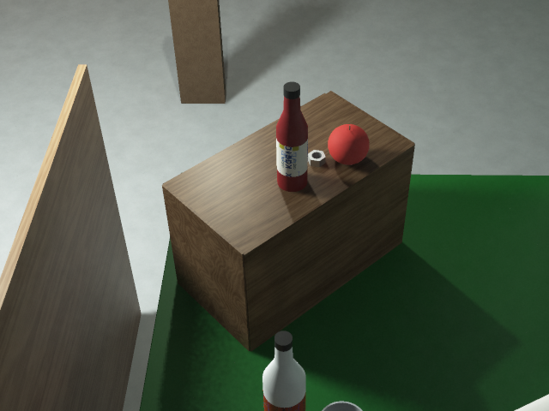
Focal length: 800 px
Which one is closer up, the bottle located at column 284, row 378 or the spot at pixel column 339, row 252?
the bottle located at column 284, row 378
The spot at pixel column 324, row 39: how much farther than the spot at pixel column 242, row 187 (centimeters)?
202cm
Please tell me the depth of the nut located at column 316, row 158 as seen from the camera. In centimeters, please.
162cm
